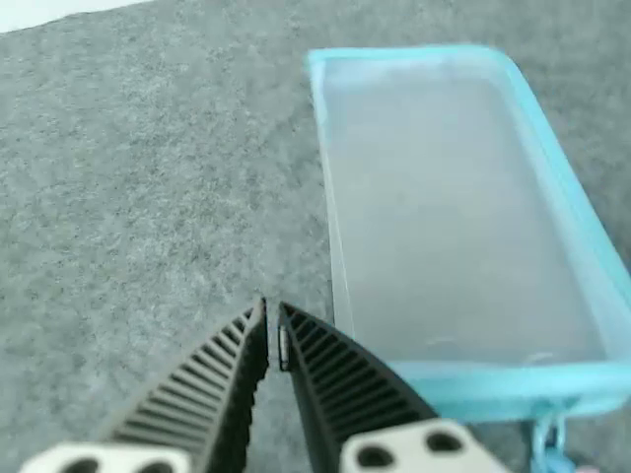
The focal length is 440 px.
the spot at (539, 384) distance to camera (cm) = 16.3
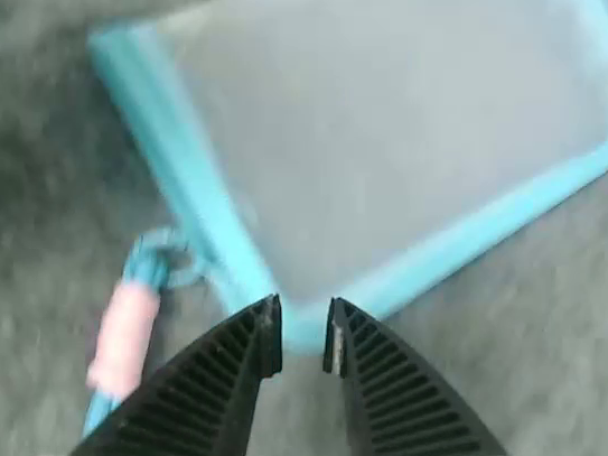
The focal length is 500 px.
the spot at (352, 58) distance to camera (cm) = 21.7
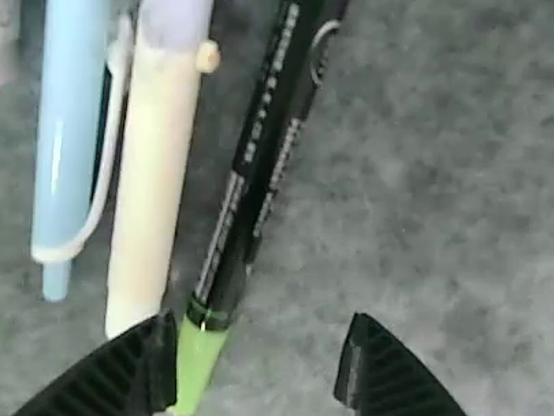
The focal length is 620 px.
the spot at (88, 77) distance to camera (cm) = 11.4
